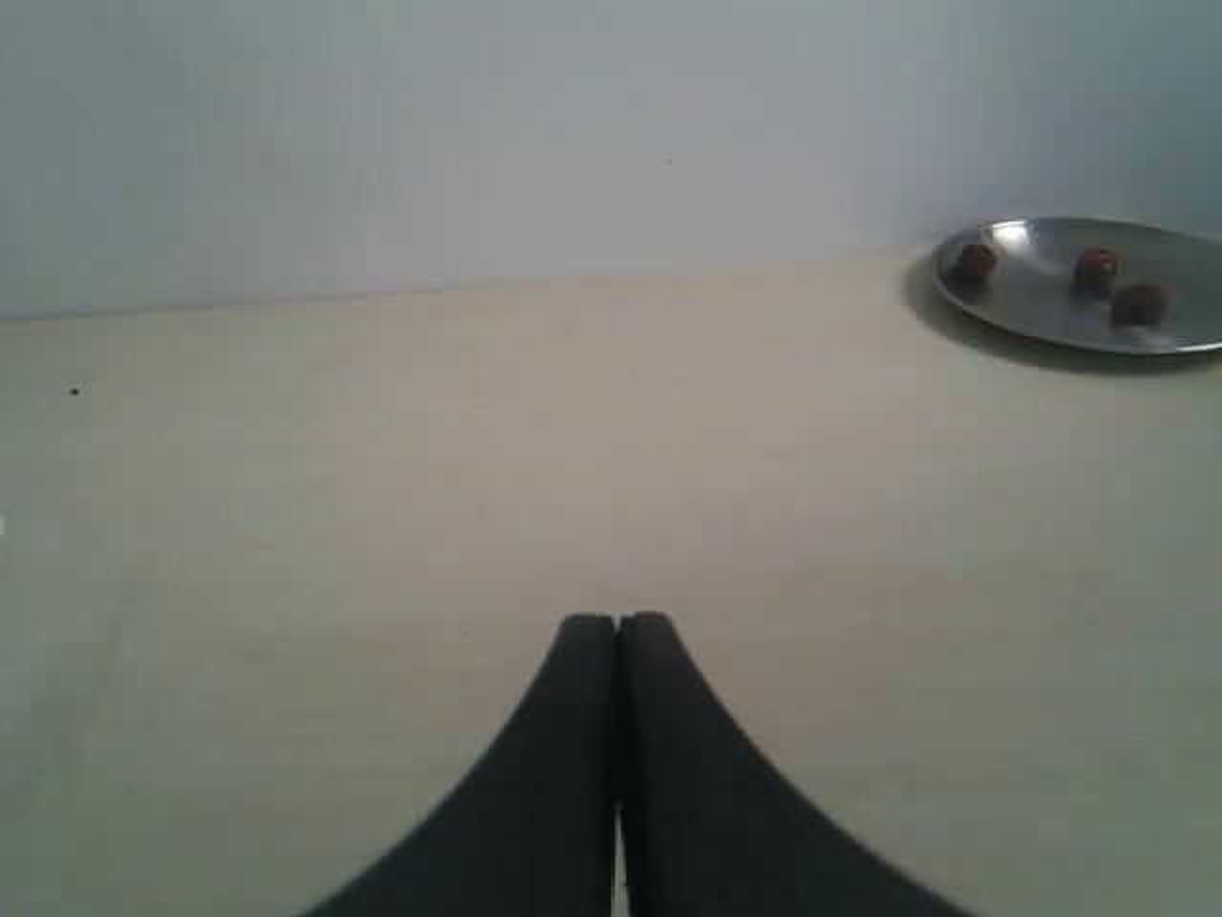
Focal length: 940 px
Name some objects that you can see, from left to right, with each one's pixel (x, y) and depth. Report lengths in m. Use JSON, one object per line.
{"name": "brown round ball", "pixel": [974, 262], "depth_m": 0.633}
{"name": "round metal tray", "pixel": [1030, 295], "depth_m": 0.613}
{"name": "brown round ball", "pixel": [1096, 270], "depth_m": 0.617}
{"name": "brown round ball", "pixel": [1144, 304], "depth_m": 0.573}

